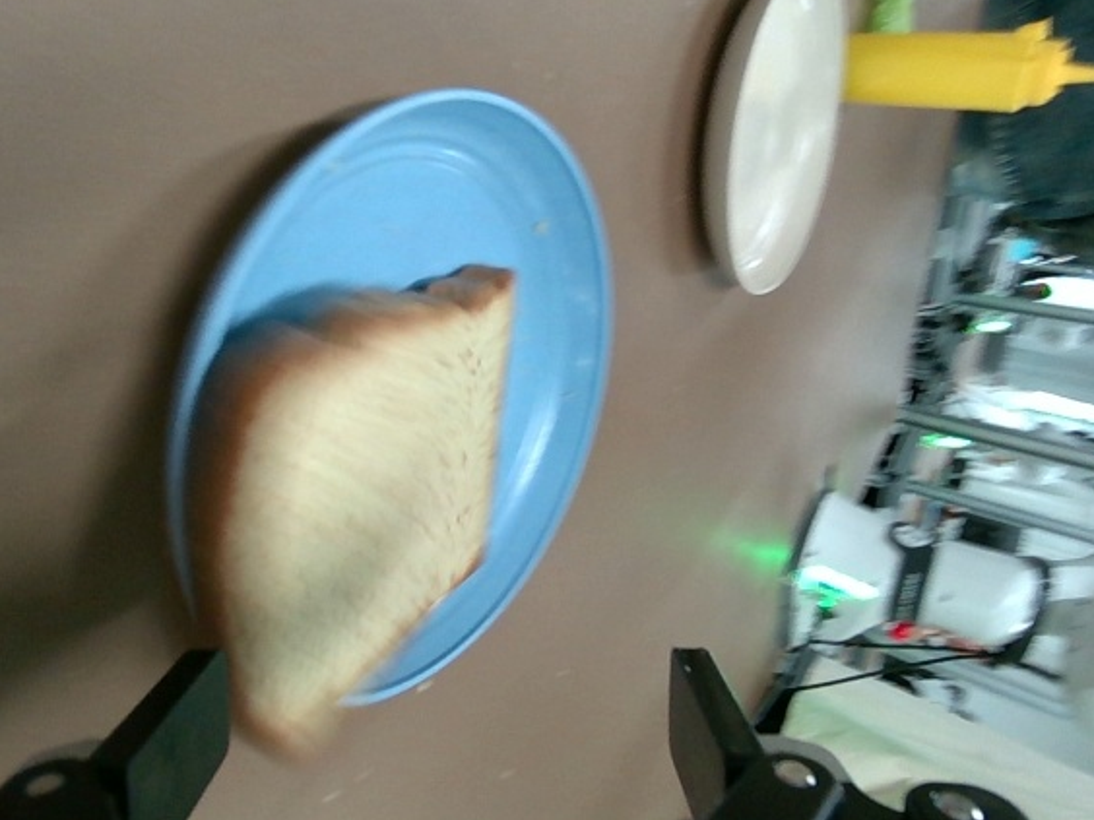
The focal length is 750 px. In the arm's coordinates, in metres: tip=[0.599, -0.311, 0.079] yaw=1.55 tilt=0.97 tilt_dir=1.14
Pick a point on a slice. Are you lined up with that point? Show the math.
Slice: pixel (357, 489)
Going straight down, the gripper lands at: (317, 588)
Error right in the picture ≈ 0.020 m
Error up in the picture ≈ 0.017 m
Picture right, in the arm's axes = (cos(yaw), sin(yaw)) = (cos(1.55), sin(1.55)) = (0.021, 1.000)
Picture up, in the arm's axes = (-sin(yaw), cos(yaw)) = (-1.000, 0.021)
Move = error right · picture right + error up · picture up = 0.020 · (0.021, 1.000) + 0.017 · (-1.000, 0.021) = (-0.017, 0.020) m
New position = tip + move = (0.599, -0.311) + (-0.017, 0.020) = (0.582, -0.291) m
Distance to move = √((-0.017)² + 0.020²) = 0.026 m
Lined up (within 0.02 m)? 0.026 ≥ 0.02, so no
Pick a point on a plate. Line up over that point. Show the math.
Plate: pixel (456, 177)
Going straight down, the gripper lands at: (317, 588)
Error right in the picture ≈ 0.103 m
Error up in the picture ≈ 0.083 m
Picture right, in the arm's axes = (cos(yaw), sin(yaw)) = (cos(1.55), sin(1.55)) = (0.021, 1.000)
Picture up, in the arm's axes = (-sin(yaw), cos(yaw)) = (-1.000, 0.021)
Move = error right · picture right + error up · picture up = 0.103 · (0.021, 1.000) + 0.083 · (-1.000, 0.021) = (-0.081, 0.105) m
New position = tip + move = (0.599, -0.311) + (-0.081, 0.105) = (0.518, -0.206) m
Distance to move = √((-0.081)² + 0.105²) = 0.133 m
Lined up to begin with (within 0.02 m)? 0.133 ≥ 0.02, so no
